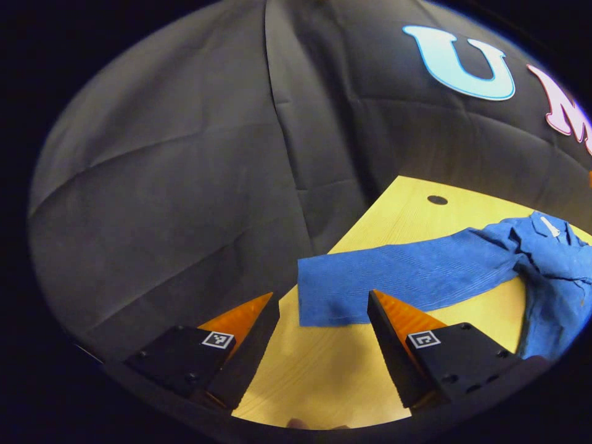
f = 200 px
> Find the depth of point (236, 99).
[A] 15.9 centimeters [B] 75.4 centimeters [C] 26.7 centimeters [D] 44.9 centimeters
D
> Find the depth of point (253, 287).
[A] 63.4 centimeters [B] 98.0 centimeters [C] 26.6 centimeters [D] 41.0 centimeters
A
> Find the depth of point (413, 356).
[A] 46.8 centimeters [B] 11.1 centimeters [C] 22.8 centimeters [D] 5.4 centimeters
D
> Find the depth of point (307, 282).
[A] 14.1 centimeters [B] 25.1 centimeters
B
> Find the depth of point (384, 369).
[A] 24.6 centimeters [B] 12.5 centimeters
B
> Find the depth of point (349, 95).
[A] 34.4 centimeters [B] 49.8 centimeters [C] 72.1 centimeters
B
